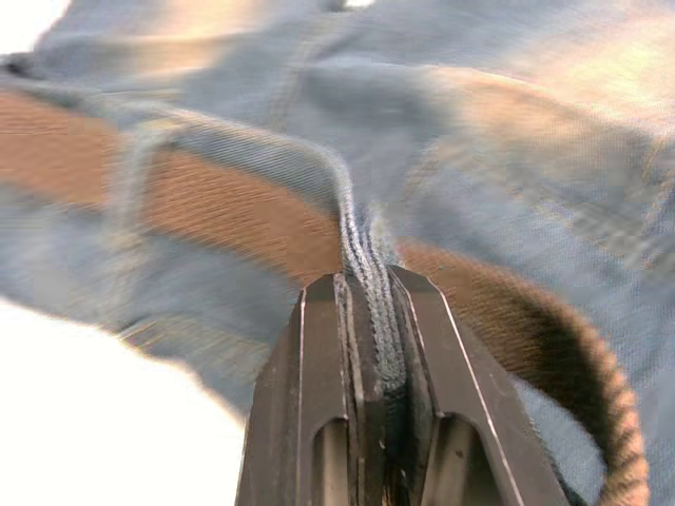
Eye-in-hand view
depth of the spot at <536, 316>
9.4 cm

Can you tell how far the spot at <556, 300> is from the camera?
10.3 cm

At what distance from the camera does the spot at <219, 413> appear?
12.9 cm

